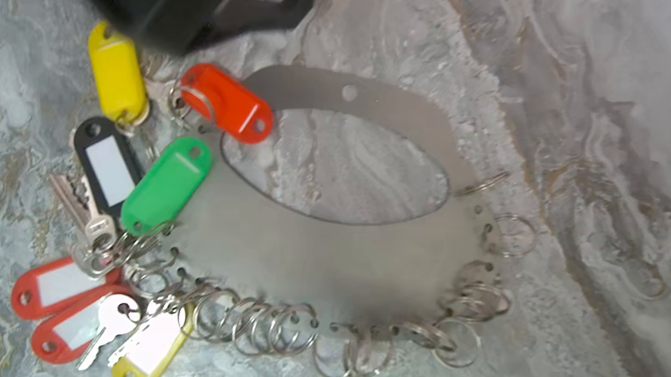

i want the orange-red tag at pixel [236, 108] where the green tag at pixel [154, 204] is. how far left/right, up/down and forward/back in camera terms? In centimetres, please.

Left 3.4 cm, then down 4.3 cm, then back 1.3 cm

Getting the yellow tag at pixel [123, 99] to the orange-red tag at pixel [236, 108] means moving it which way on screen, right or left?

Right

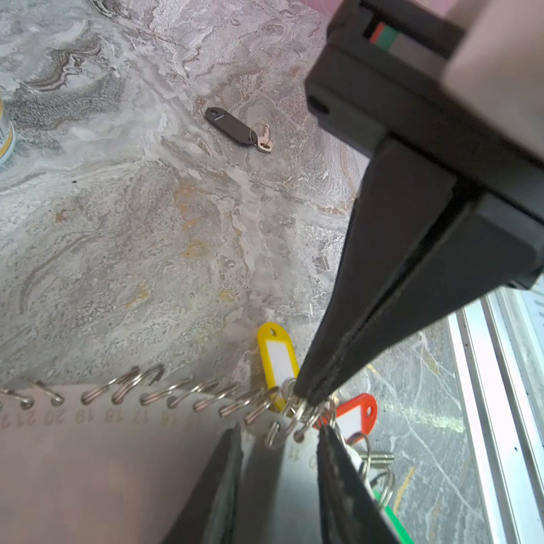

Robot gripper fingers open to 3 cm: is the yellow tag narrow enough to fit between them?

Yes

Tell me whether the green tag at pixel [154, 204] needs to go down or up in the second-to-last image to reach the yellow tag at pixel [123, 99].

Up

